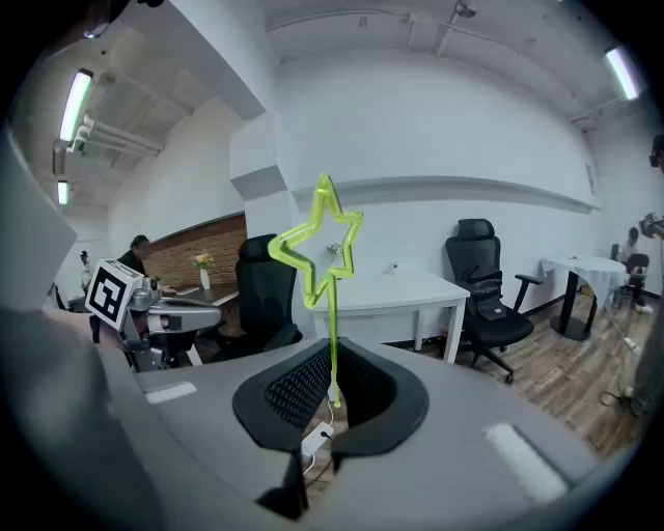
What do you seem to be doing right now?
I seem to be holding up a yellow-green star-shaped wand with my gripper.
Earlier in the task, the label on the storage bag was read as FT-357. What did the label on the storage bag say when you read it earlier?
The label on the storage bag said FT-357.
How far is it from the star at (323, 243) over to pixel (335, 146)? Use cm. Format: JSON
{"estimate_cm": 75.3}
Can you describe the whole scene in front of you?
I see a room with white walls and a wood-look floor, with black office chairs, a white table and a round table covered with a light cloth. A yellow-green star on a stick stands at the center by my dark gripper fingers, and another robotic gripper with a black-and-white marker is on the left. A few people are visible in the background.
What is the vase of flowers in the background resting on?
The vase of flowers is on a dark table in front of the brick-patterned wall section.
